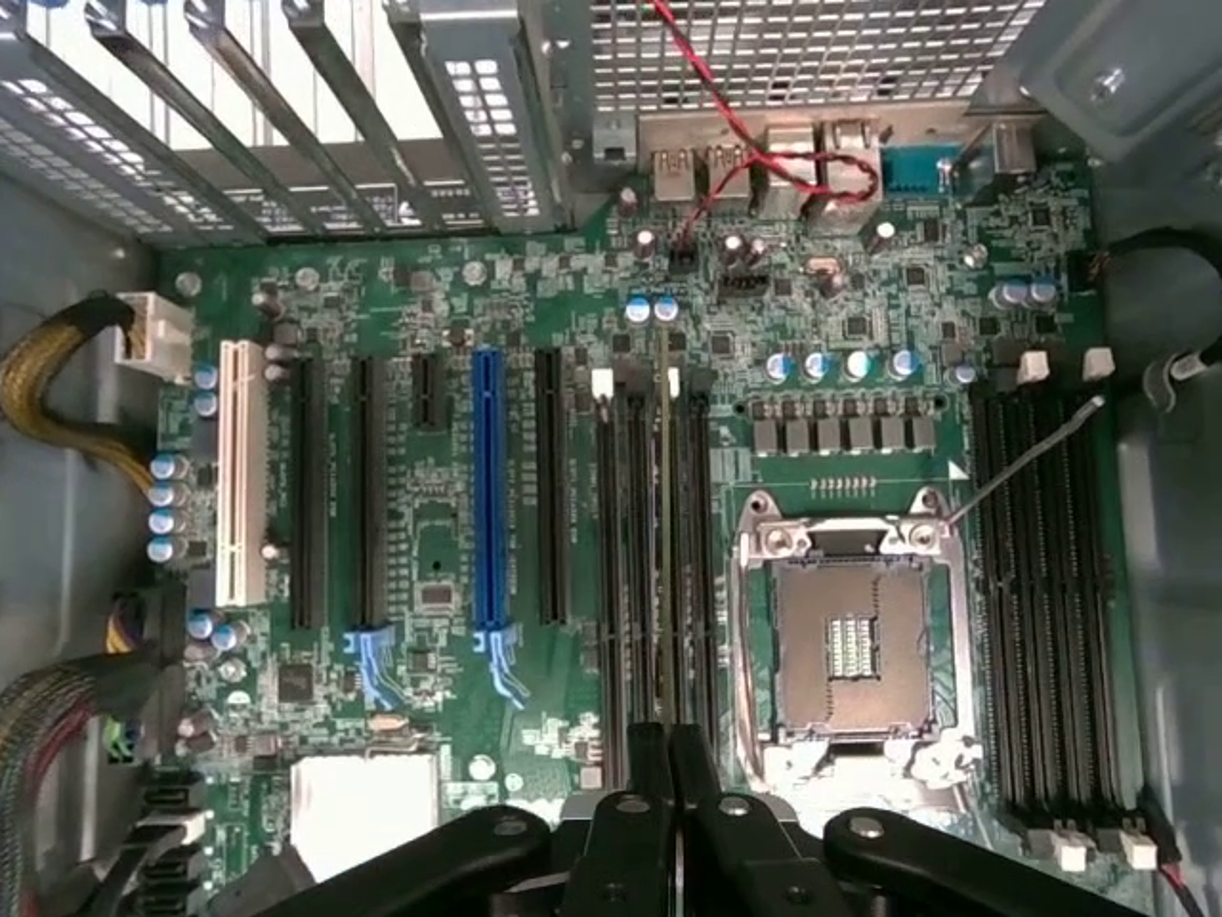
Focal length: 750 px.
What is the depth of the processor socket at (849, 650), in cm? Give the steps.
True span ≈ 7.7 cm
Opposite edges: (842, 514), (855, 754)
Span in the image = √((855 - 842)² + (754 - 514)²) = 240 px
Depth = focal length × true span / span in the image = 750 × 7.7 / 240 = 24.1 cm
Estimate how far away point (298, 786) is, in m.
0.235
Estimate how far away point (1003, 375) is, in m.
0.230
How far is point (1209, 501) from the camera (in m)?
0.214
